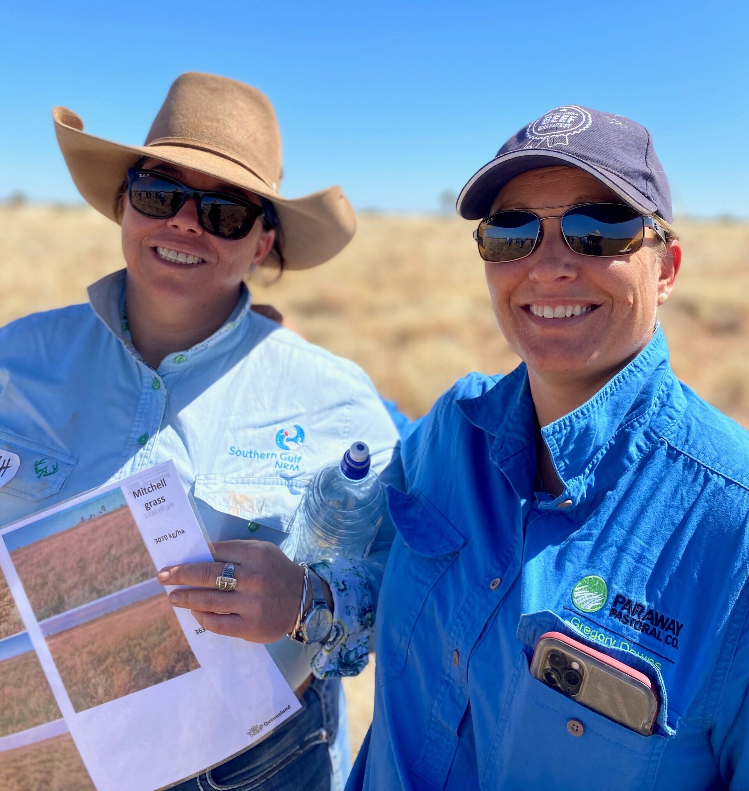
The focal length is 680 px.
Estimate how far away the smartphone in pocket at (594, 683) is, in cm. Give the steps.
Edges: (535, 650), (658, 712)
Actual size ≈ 8.6 cm
Size in the image = √((658 − 535)² + (712 − 650)²) = 138 px
Distance = focal length × actual size ÷ size in the image = 680 × 8.6 ÷ 138 = 42.4 cm
